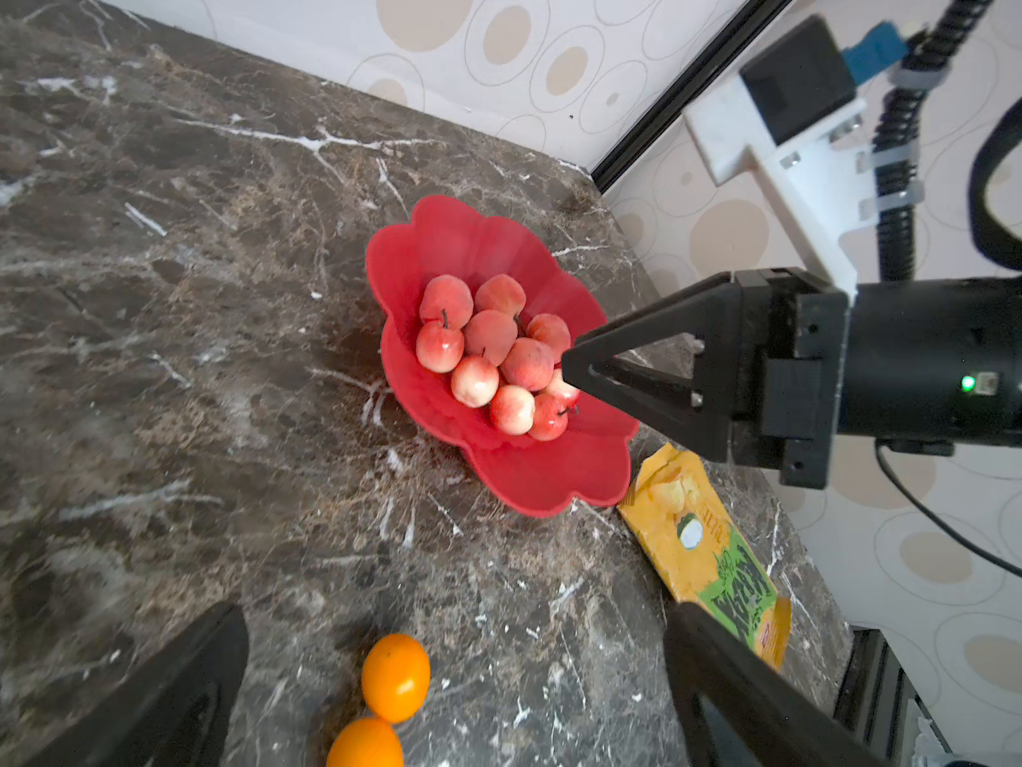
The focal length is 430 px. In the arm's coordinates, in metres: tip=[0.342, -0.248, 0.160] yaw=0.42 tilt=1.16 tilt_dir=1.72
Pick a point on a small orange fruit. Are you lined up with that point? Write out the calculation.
Small orange fruit: pixel (398, 661)
Spot straight below the gripper: (283, 668)
Error right in the image ~ 0.046 m
Error up in the image ~ 0.002 m
Image right, in the arm's axes = (cos(yaw), sin(yaw)) = (cos(0.42), sin(0.42)) = (0.913, 0.408)
Image up, in the arm's axes = (-sin(yaw), cos(yaw)) = (-0.408, 0.913)
Move = error right * image right + error up * image up = 0.046 * (0.913, 0.408) + 0.002 * (-0.408, 0.913) = (0.041, 0.021) m
Goal = tip + move = (0.342, -0.248) + (0.041, 0.021) = (0.383, -0.227) m
Length of the move = sqrt(0.041**2 + 0.021**2) = 0.046 m
Lined up (within 0.02 m)? 0.046 >= 0.02, so no
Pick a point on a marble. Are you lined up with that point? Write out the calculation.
Marble: pixel (134, 440)
Spot straight below the gripper: (283, 668)
Error right in the image ~ -0.091 m
Error up in the image ~ 0.084 m
Image right, in the arm's axes = (cos(yaw), sin(yaw)) = (cos(0.42), sin(0.42)) = (0.913, 0.408)
Image up, in the arm's axes = (-sin(yaw), cos(yaw)) = (-0.408, 0.913)
Move = error right * image right + error up * image up = -0.091 * (0.913, 0.408) + 0.084 * (-0.408, 0.913) = (-0.117, 0.040) m
Goal = tip + move = (0.342, -0.248) + (-0.117, 0.040) = (0.225, -0.208) m
Length of the move = sqrt((-0.117)**2 + 0.040**2) = 0.124 m
Lined up (within 0.02 m)? 0.124 >= 0.02, so no
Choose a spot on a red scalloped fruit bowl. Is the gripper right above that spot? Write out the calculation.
Red scalloped fruit bowl: pixel (470, 246)
Spot straight below the gripper: (283, 668)
Error right in the image ~ 0.083 m
Error up in the image ~ 0.295 m
Image right, in the arm's axes = (cos(yaw), sin(yaw)) = (cos(0.42), sin(0.42)) = (0.913, 0.408)
Image up, in the arm's axes = (-sin(yaw), cos(yaw)) = (-0.408, 0.913)
Move = error right * image right + error up * image up = 0.083 * (0.913, 0.408) + 0.295 * (-0.408, 0.913) = (-0.045, 0.303) m
Goal = tip + move = (0.342, -0.248) + (-0.045, 0.303) = (0.297, 0.055) m
Length of the move = sqrt((-0.045)**2 + 0.303**2) = 0.306 m
Lined up (within 0.02 m)? 0.306 >= 0.02, so no
